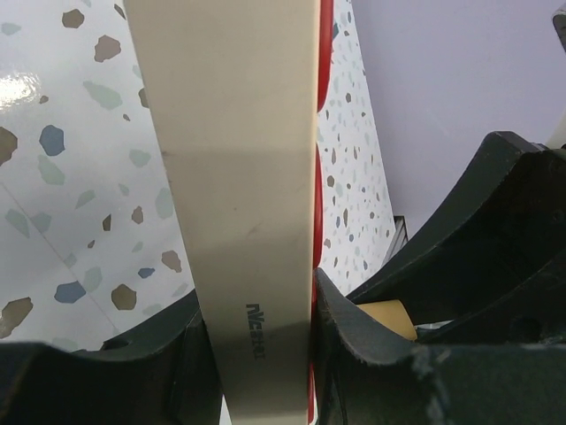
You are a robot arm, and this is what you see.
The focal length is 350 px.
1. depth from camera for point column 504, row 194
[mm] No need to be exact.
Roughly 134 millimeters
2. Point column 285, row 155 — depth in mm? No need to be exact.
Roughly 66 millimeters
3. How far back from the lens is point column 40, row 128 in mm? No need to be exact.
Roughly 173 millimeters
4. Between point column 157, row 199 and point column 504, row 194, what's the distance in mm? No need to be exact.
Roughly 199 millimeters
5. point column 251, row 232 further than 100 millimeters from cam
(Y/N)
N
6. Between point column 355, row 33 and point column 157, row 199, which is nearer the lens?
Point column 157, row 199
